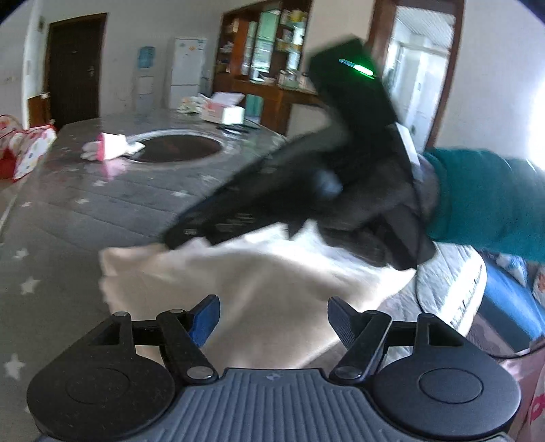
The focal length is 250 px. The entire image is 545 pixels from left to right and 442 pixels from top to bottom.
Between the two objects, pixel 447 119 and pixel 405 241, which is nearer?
pixel 405 241

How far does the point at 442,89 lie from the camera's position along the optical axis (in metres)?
1.313

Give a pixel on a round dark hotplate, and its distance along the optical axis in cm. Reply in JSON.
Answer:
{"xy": [181, 150], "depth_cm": 50.2}

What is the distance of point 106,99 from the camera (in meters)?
3.033

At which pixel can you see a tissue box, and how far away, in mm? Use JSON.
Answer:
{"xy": [221, 111], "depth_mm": 703}

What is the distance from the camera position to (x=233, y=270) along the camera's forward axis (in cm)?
19.6

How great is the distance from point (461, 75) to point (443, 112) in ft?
1.155

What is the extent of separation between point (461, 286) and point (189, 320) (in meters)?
0.338

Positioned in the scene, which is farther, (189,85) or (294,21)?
(189,85)

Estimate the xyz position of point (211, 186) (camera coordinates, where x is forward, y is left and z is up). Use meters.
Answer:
(0.370, 0.096, 0.079)

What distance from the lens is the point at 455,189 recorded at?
0.166 meters

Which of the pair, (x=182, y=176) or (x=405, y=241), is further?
(x=182, y=176)

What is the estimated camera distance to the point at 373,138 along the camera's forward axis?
0.122 meters

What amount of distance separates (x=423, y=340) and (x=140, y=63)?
4667 mm

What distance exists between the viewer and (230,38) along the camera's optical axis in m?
3.309

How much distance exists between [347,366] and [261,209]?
93 millimetres

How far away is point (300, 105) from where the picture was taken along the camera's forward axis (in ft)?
8.345

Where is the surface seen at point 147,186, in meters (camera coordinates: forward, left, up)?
(0.341, 0.191, 0.078)

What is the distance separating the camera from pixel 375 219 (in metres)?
0.168

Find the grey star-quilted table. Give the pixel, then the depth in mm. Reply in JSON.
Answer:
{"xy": [102, 204], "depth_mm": 286}

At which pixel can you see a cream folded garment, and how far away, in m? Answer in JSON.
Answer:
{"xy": [259, 286], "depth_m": 0.189}
